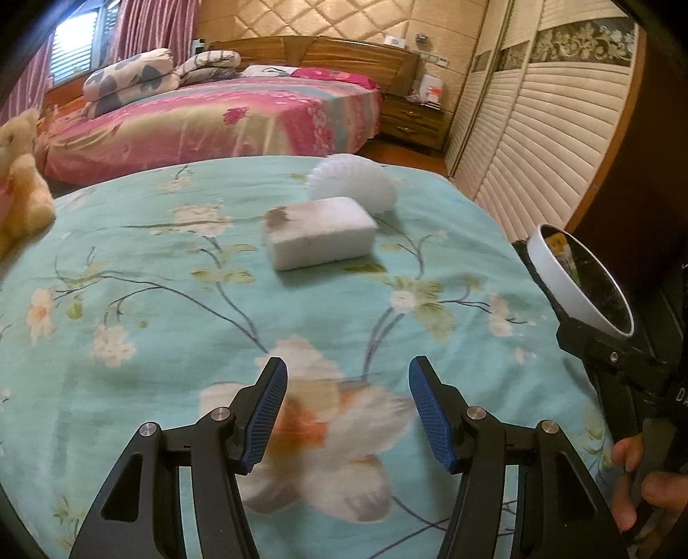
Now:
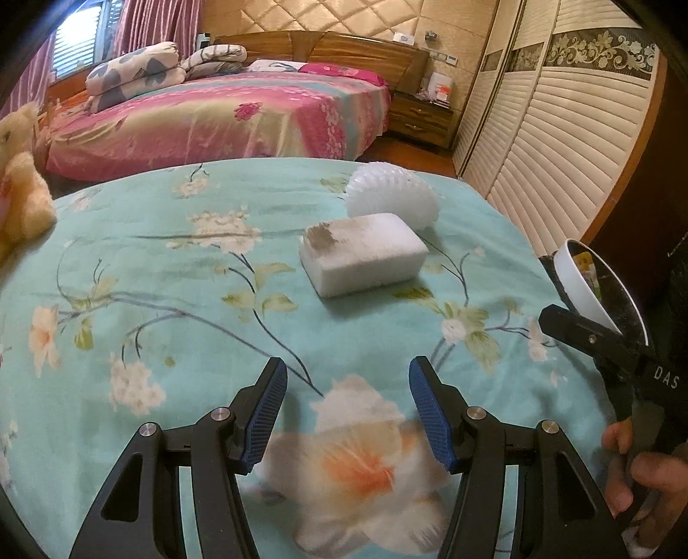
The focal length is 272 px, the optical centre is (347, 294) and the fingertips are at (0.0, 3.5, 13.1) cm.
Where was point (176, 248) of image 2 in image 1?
[159, 234]
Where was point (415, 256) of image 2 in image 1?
[363, 232]
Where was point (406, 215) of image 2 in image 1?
[363, 199]
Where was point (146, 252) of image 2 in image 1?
[133, 239]
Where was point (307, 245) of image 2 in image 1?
[265, 225]
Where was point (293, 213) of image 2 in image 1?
[262, 203]
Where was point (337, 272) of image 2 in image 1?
[287, 246]
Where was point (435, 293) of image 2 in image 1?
[389, 268]
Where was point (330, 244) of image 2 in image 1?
[283, 222]
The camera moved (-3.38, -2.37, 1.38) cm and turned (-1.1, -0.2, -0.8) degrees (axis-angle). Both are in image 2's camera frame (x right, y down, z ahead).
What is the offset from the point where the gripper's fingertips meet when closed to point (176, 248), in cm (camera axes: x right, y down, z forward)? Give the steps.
Match in image 1: (159, 234)
Lens distortion: too large to triangulate
Depth by eye: about 18.6 cm
Right of the camera: about -13.9 cm
Down from the camera: about -3.8 cm
From the fingertips = (right, down, depth) - fingertips = (-13.9, -3.8, 18.6) - (0.0, 3.5, 13.1) = (-13.9, -7.3, 5.5) cm
Would the fingertips close on that exact spot? no
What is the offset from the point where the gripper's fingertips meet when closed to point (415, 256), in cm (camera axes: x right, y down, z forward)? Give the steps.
Match in image 1: (363, 232)
Lens distortion: small
Without the rotation = (363, 232) rotated by (1.1, 0.2, 0.8) degrees = (365, 227)
Disparity in x = 365 - 415 = -50 px
Pixels from centre = 365 - 347 = 18 px
Depth = (focal length * move right - pixels from centre * move ahead) / disparity = (272 * (-3.38) - 18 * 1.38) / (-50) = (-919.36 - 24.84) / (-50) = -944.2 / (-50) = 18.9 cm
Right of the camera = (x - centre x) * depth / focal length = (415 - 347) * 18.9 / 272 = 4.7 cm
Down from the camera = (y - centre y) * depth / focal length = (256 - 294) * 18.9 / 272 = -2.6 cm
From the fingertips = (right, down, depth) - fingertips = (4.7, -2.6, 18.9) - (0.0, 3.5, 13.1) = (4.7, -6.1, 5.8) cm
Would the fingertips close on that exact spot? no
